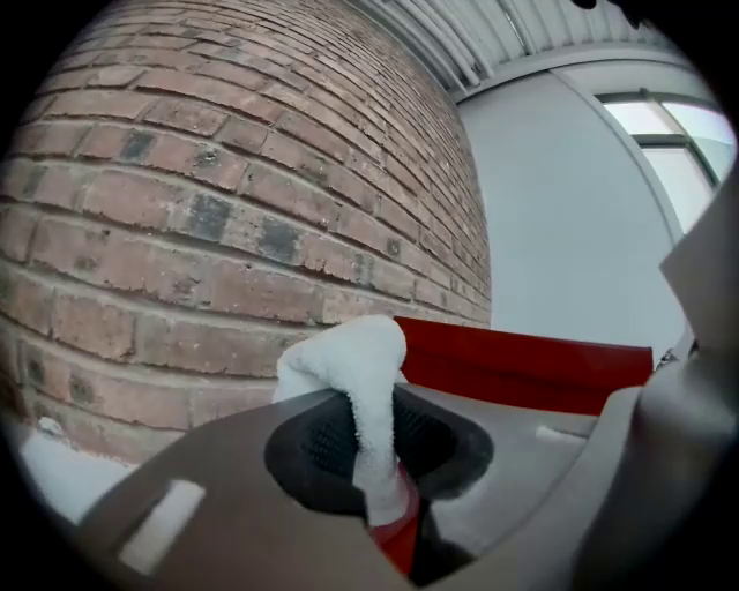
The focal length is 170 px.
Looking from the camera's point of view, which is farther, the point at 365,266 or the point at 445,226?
the point at 445,226

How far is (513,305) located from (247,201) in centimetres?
106.2

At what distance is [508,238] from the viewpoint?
31.72 inches

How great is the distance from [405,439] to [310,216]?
0.769 feet

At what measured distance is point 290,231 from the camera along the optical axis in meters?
0.182

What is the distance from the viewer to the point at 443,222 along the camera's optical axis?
1.481 feet

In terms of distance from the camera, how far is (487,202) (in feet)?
2.937

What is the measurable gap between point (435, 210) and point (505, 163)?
1.072 metres

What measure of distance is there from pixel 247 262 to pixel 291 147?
6.57 inches

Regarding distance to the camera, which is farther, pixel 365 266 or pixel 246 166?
pixel 365 266

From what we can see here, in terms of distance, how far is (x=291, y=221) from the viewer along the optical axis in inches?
7.17

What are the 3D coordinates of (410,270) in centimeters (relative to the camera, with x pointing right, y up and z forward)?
(7.5, 5.2, 33.0)

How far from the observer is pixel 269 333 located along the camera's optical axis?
165 millimetres

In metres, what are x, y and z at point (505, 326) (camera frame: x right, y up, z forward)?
(0.686, -0.147, 0.763)

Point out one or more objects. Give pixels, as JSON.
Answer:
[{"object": "cloth", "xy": [346, 369]}, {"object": "red lid", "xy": [520, 364]}]

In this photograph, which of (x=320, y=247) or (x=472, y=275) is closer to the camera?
(x=320, y=247)

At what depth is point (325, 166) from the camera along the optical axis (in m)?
0.210

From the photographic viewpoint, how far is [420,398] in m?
0.075
